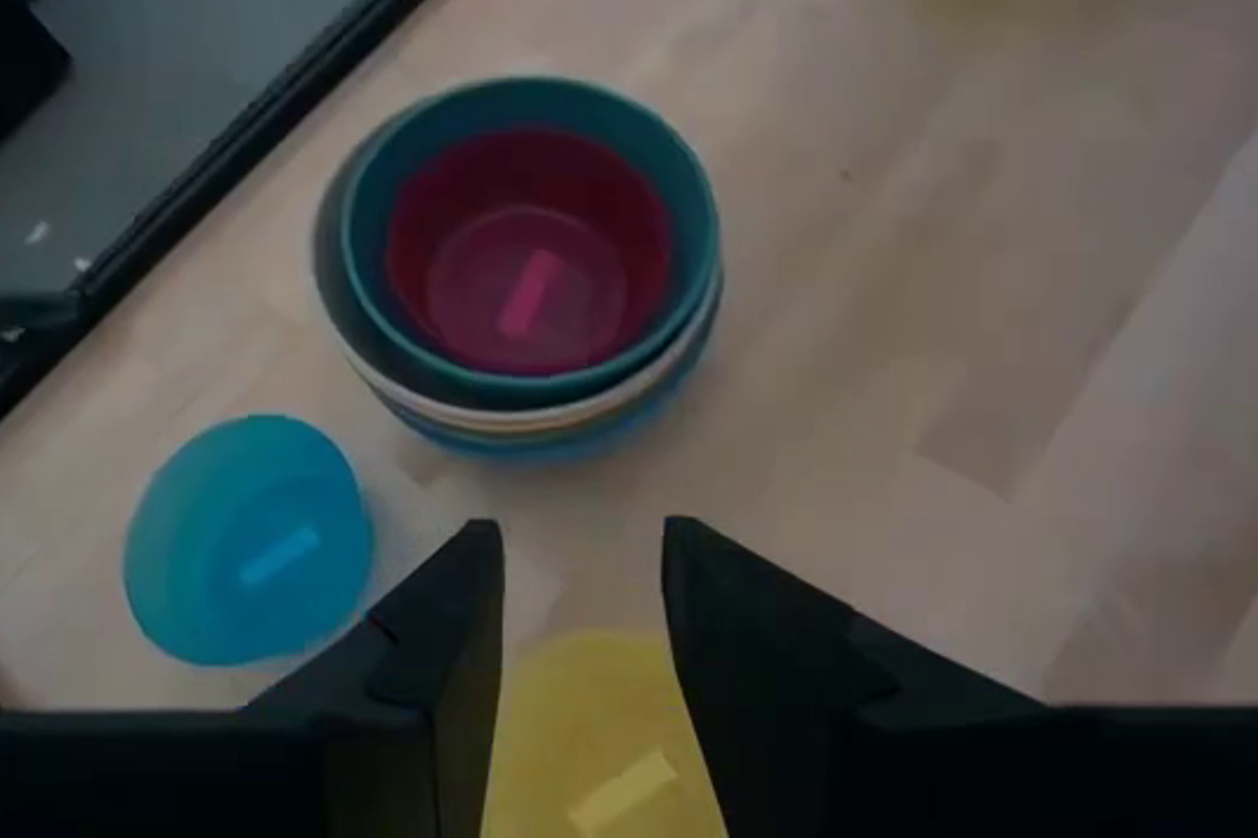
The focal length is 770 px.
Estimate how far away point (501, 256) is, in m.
0.36
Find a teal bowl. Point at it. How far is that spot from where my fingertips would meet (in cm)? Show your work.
Where the fingertips would meet: pixel (589, 555), depth ≈ 11.0 cm
Teal bowl: pixel (499, 105), depth ≈ 34.0 cm
Forward = object depth − fingertip depth = 34.0 − 11.0 = 23.0 cm
Right of the fingertips ≈ -1.9 cm
Down from the fingertips ≈ -16.0 cm
Total distance = √(forward² + right² + down²) = √(23.0² + (-1.9)² + (-16.0)²) = 28.1 cm
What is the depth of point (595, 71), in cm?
48.0
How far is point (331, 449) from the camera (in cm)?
37.6
